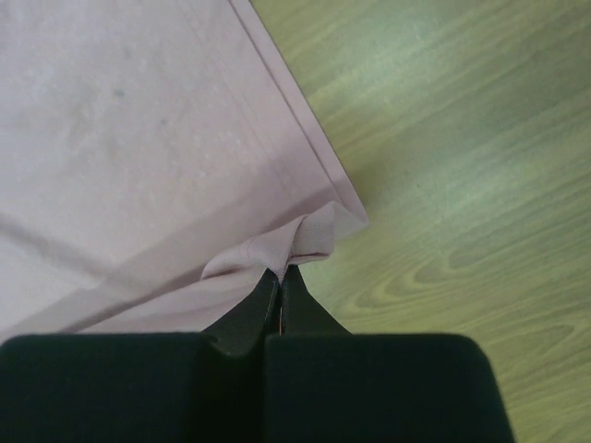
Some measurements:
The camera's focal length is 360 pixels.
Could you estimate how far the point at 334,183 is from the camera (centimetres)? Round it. 22 centimetres.
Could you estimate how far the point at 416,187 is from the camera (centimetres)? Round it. 22 centimetres.
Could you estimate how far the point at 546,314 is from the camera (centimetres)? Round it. 23 centimetres.
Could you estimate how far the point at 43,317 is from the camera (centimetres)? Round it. 28 centimetres.
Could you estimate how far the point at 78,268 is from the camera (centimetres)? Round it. 26 centimetres.
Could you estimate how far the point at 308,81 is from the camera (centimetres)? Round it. 21 centimetres.
